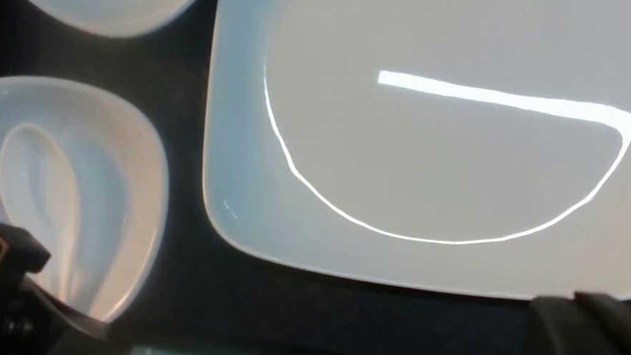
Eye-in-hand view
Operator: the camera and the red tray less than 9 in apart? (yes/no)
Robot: I can't tell, because I don't see any red tray.
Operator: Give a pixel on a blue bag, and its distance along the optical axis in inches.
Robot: I can't find the blue bag in this picture.
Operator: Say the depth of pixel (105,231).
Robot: 13.5 in
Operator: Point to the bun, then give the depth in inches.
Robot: No bun in view, so I can't say.
